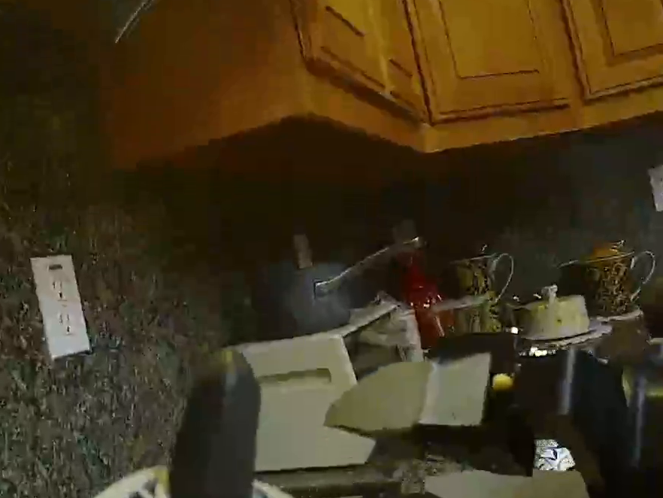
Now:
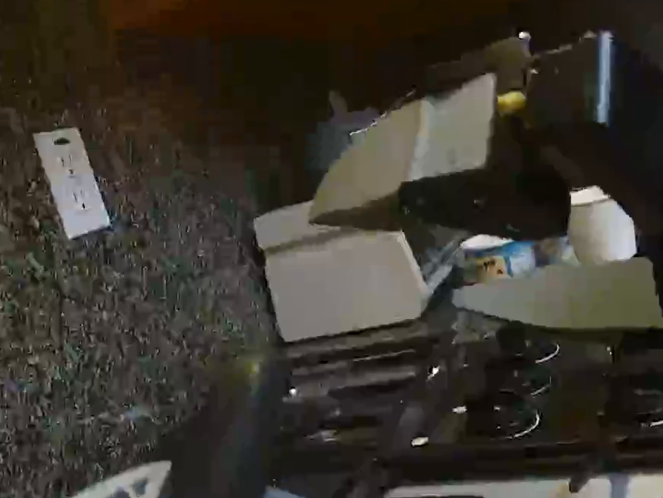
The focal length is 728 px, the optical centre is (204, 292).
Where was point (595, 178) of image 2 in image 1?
[555, 434]
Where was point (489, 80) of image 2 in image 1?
[485, 359]
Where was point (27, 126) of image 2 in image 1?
[27, 250]
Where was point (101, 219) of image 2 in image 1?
[82, 342]
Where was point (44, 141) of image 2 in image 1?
[40, 265]
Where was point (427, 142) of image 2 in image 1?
[434, 395]
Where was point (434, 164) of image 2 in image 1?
[440, 415]
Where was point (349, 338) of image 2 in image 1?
[302, 475]
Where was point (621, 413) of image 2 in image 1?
out of view
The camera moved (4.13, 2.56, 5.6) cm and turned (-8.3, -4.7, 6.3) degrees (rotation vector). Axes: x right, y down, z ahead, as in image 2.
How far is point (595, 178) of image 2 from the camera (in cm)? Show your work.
Match in image 1: (555, 434)
Lens distortion: too large to triangulate
Estimated depth ≈ 15.1 cm
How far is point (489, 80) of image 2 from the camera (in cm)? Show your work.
Match in image 1: (485, 359)
Lens distortion: small
Without the rotation = (485, 359) rotated by (8.3, 4.7, -6.3) degrees = (556, 218)
Disparity in y = 218 - 80 = 138 px
Pixels from centre = 218 - 292 = -74 px
Depth = (focal length · move down - pixels from centre · move ahead) / disparity = (728 · 2.56 - (-74) · 5.6) / 138 = (1863.68 - (-414.4)) / 138 = 2278.08 / 138 = 16.5 cm
